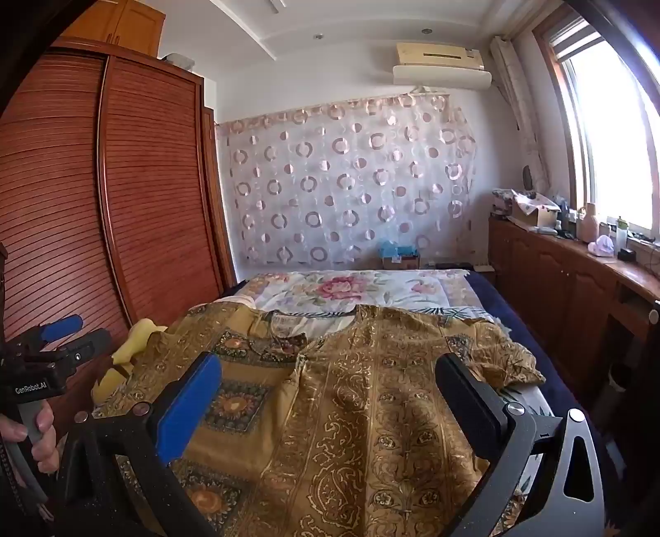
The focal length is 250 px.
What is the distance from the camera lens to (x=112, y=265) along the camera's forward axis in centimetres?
67.0

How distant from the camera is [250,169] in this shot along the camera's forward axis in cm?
201.3

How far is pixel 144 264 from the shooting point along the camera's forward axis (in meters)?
0.847

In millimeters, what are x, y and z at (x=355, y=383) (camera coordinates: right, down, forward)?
(33, 133, 313)

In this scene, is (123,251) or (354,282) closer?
(123,251)

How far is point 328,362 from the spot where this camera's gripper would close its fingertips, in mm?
245

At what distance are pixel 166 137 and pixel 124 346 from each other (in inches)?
37.59

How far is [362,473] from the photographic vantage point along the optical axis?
0.180 metres

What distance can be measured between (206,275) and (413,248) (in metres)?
1.532

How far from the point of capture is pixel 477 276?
4.190ft

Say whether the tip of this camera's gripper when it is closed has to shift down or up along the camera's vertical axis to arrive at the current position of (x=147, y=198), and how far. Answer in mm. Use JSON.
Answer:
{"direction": "up", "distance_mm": 387}

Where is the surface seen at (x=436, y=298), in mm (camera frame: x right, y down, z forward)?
(488, 77, 1101)

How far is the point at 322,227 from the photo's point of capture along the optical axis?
82.71 inches

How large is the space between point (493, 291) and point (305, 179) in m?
1.615

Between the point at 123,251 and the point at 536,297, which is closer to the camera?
the point at 123,251

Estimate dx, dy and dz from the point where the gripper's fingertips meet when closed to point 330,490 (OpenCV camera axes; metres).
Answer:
(-0.001, 0.141, 0.034)

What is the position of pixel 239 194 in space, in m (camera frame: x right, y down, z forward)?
(-0.816, -0.781, 2.103)

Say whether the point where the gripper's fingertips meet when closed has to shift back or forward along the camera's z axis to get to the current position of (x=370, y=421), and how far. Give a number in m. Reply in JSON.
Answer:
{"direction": "forward", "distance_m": 0.115}

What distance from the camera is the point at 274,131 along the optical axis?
1865 mm

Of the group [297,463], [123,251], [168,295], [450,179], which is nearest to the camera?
[297,463]

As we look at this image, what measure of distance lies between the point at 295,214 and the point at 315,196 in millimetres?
230

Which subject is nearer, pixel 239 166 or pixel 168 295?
pixel 168 295

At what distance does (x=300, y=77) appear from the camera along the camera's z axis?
1674 mm

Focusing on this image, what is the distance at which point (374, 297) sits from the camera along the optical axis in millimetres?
1186

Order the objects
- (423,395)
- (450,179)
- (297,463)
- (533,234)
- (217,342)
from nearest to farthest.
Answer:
(297,463) < (423,395) < (217,342) < (533,234) < (450,179)

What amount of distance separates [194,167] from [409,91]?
1.716m

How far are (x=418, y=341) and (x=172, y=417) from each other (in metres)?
0.369
